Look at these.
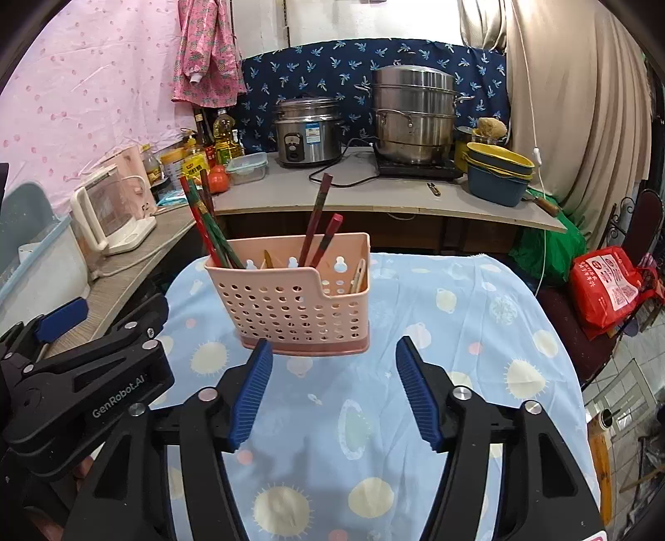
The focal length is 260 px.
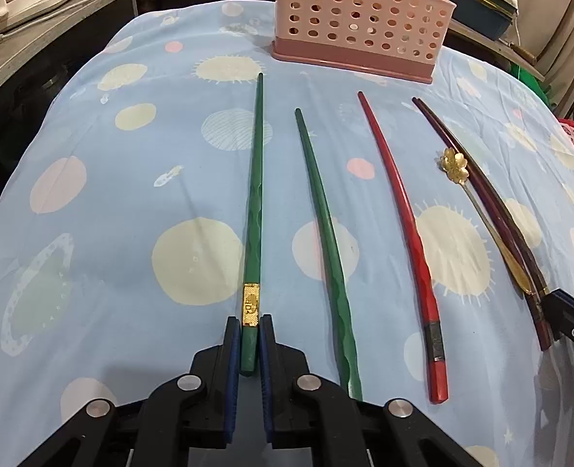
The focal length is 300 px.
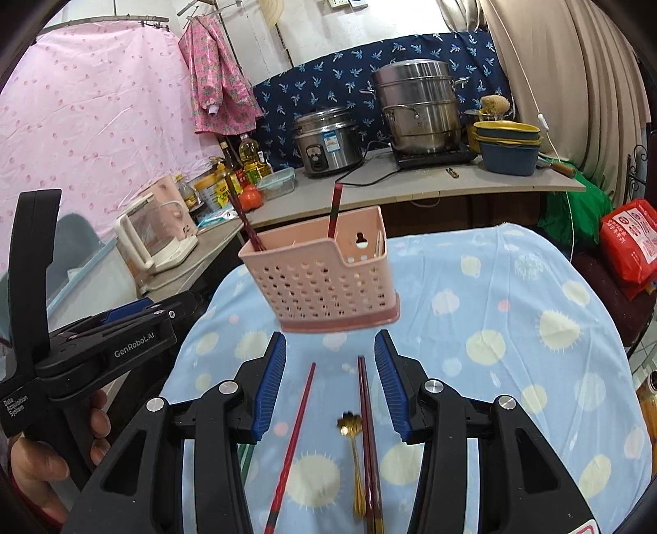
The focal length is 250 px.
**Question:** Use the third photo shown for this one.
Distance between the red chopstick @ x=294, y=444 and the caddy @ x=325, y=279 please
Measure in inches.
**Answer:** 7.9 inches

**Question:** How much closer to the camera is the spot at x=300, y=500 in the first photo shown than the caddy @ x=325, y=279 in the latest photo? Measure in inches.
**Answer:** 4.7 inches

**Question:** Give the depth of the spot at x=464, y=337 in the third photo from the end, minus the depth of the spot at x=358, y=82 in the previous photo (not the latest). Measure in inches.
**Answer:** 2.9 inches

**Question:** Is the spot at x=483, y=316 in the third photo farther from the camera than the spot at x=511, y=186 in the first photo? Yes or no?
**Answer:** No

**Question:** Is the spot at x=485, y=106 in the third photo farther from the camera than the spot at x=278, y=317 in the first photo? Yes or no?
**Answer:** Yes

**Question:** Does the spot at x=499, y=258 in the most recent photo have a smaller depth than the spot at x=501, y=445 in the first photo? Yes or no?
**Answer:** No

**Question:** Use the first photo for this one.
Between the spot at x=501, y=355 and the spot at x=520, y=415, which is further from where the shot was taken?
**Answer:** The spot at x=501, y=355

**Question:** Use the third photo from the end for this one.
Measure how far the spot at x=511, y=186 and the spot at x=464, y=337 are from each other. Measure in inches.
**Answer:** 20.1 inches

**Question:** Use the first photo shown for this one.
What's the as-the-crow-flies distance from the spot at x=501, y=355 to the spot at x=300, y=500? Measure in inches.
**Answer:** 12.1 inches

